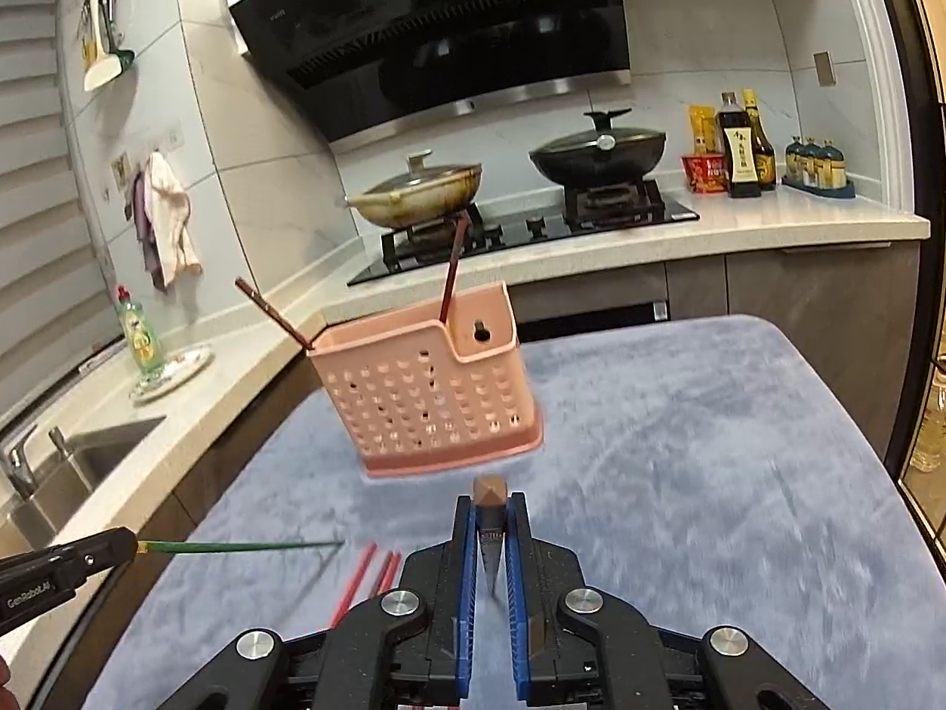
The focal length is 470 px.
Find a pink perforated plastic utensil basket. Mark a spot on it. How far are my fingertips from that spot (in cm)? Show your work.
Where the fingertips would meet: at (496, 525), depth: about 12.9 cm
Pink perforated plastic utensil basket: at (423, 394), depth: about 41.0 cm
Ahead = object depth - fingertip depth = 41.0 - 12.9 = 28.1 cm
Right of the fingertips: about -6.1 cm
Down from the fingertips: about -3.8 cm
Total distance = sqrt(ahead^2 + right^2 + down^2) = sqrt(28.1^2 + (-6.1)^2 + (-3.8)^2) = 29.0 cm
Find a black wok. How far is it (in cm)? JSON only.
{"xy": [604, 155], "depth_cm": 85.1}
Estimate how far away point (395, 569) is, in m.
0.347
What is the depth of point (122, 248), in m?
0.881
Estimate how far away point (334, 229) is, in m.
1.264
